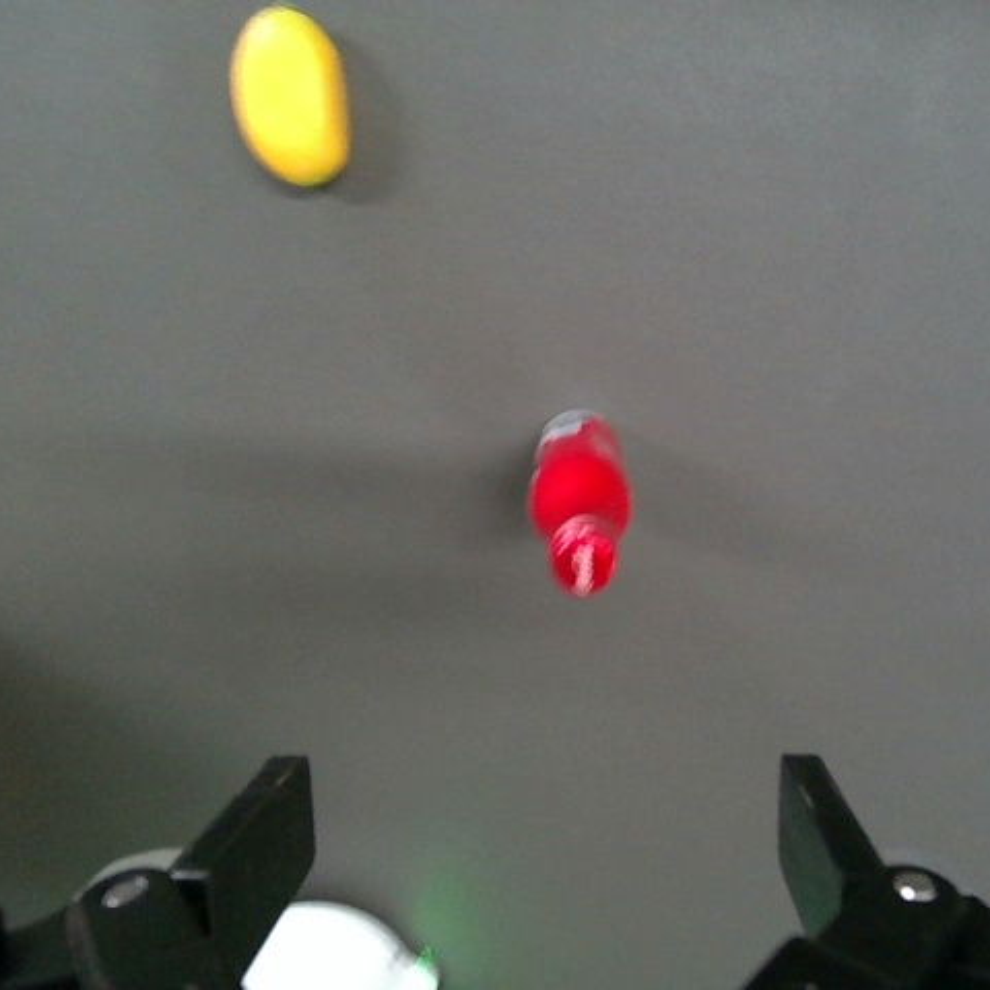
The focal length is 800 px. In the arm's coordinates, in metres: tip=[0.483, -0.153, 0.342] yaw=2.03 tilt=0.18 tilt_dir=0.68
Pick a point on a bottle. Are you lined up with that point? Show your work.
Bottle: pixel (580, 496)
Spot straight below the gripper: (548, 414)
Gap right in the picture: about 0.015 m
Gap up in the picture: about -0.011 m
Picture right, in the arm's axes = (cos(yaw), sin(yaw)) = (cos(2.03), sin(2.03)) = (-0.443, 0.896)
Picture up, in the arm's axes = (-sin(yaw), cos(yaw)) = (-0.896, -0.443)
Move = gap right * picture right + gap up * picture up = 0.015 * (-0.443, 0.896) + (-0.011) * (-0.896, -0.443) = (0.003, 0.018) m
New position = tip + move = (0.483, -0.153) + (0.003, 0.018) = (0.486, -0.135) m
Length of the move = sqrt(0.003^2 + 0.018^2) = 0.018 m
Lined up (within 0.02 m)? 0.018 < 0.02, so yes
